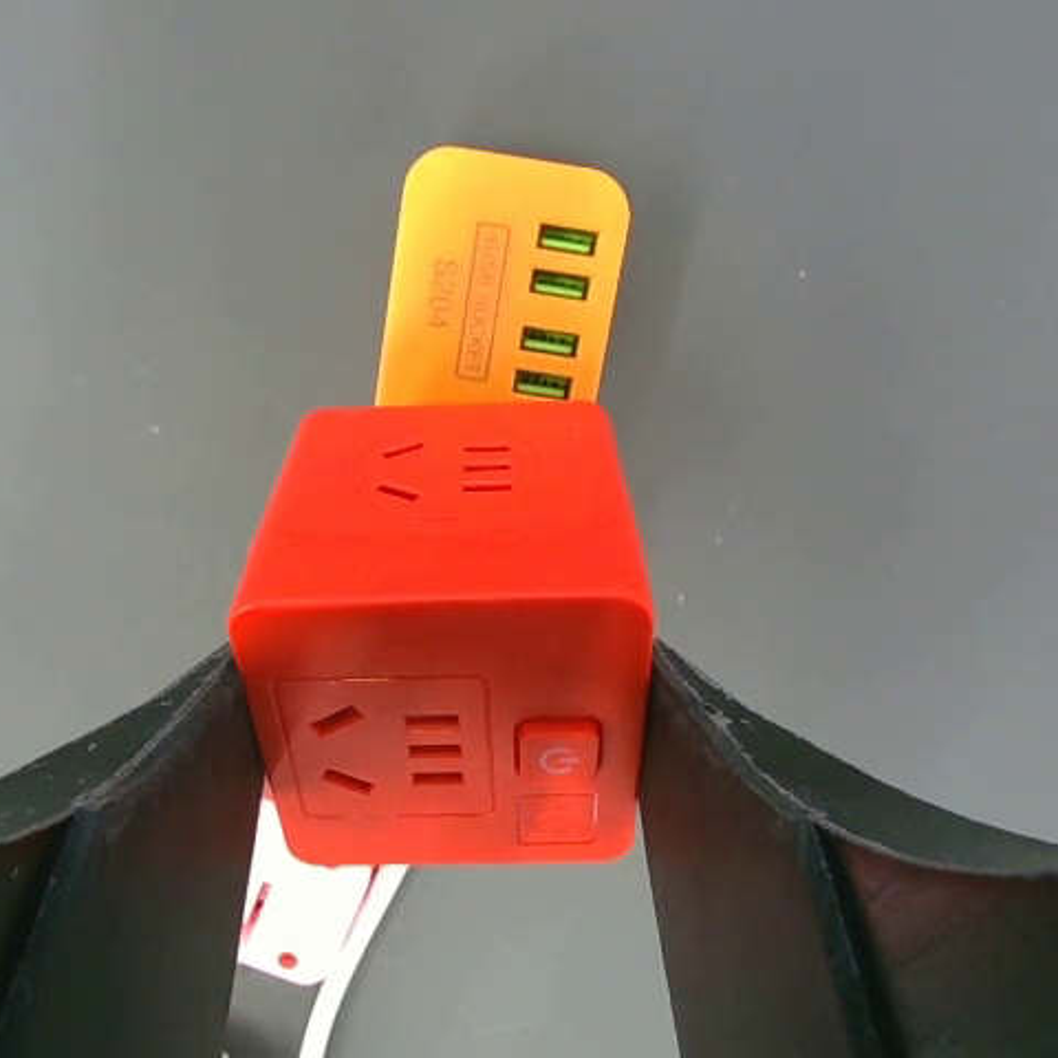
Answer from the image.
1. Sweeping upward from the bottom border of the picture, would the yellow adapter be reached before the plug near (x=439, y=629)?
No
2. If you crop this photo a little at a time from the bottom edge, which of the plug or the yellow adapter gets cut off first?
The plug
